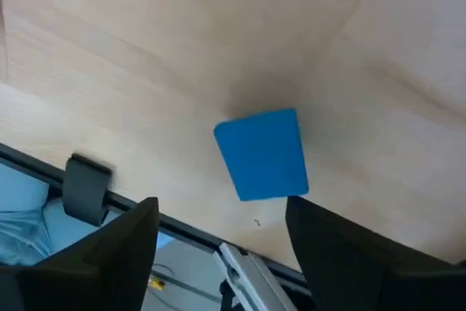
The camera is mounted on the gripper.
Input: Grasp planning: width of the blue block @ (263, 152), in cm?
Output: Approximately 3 centimetres.
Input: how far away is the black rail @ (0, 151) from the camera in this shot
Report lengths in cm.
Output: Approximately 18 centimetres.
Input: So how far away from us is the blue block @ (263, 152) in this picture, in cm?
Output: Approximately 11 centimetres.
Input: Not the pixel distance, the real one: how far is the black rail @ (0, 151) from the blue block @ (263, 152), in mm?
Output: Approximately 163 millimetres.
